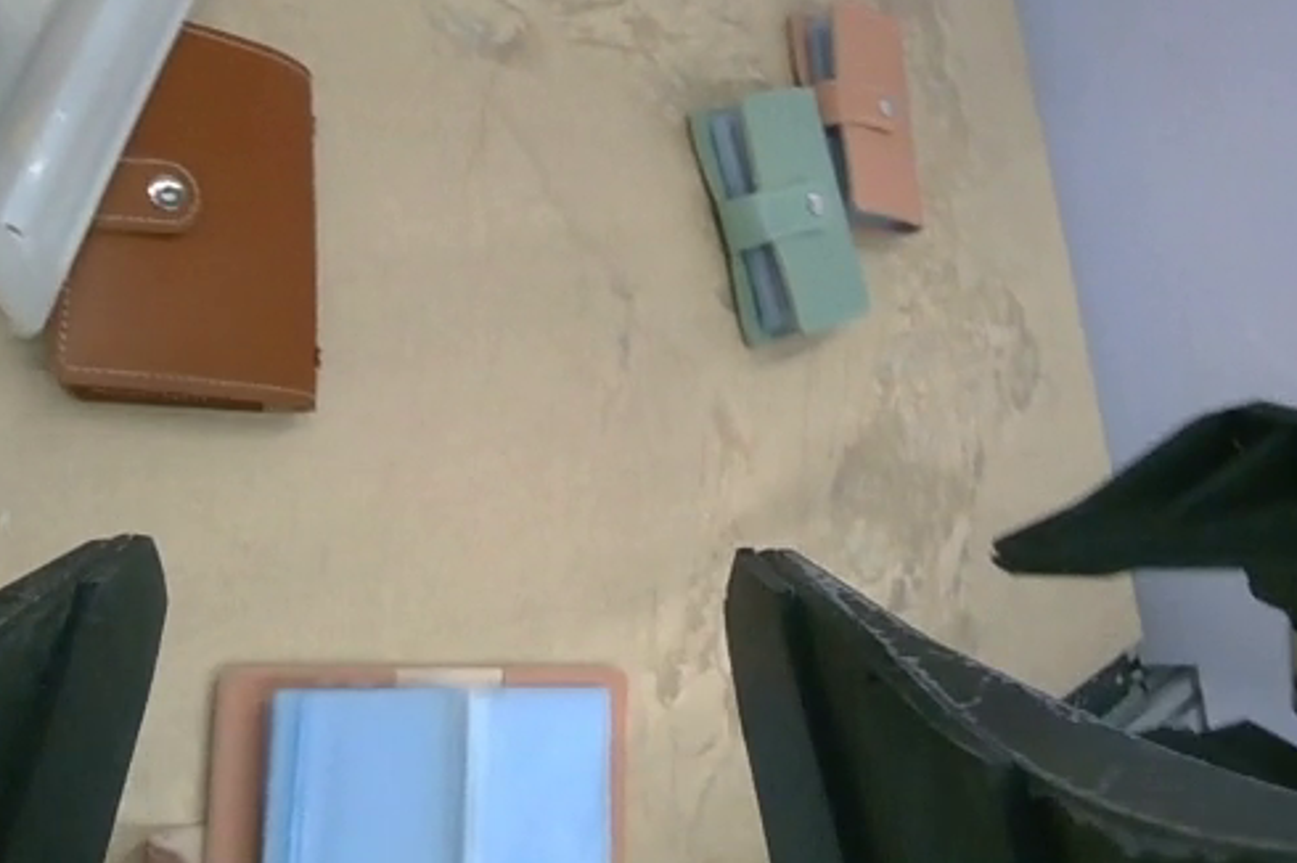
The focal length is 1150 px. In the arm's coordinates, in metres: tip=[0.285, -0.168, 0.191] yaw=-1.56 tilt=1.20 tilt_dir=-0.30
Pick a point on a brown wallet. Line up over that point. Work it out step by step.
Brown wallet: at (191, 292)
Where the gripper would land: (8, 613)
Gap right in the picture ≈ 0.033 m
Gap up in the picture ≈ 0.086 m
Picture right, in the arm's axes = (cos(yaw), sin(yaw)) = (cos(-1.56), sin(-1.56)) = (0.011, -1.000)
Picture up, in the arm's axes = (-sin(yaw), cos(yaw)) = (1.000, 0.011)
Move = gap right * picture right + gap up * picture up = 0.033 * (0.011, -1.000) + 0.086 * (1.000, 0.011) = (0.086, -0.032) m
New position = tip + move = (0.285, -0.168) + (0.086, -0.032) = (0.371, -0.200) m
Length of the move = sqrt(0.086^2 + (-0.032)^2) = 0.092 m
Lined up already (within 0.02 m)? 0.092 >= 0.02, so no
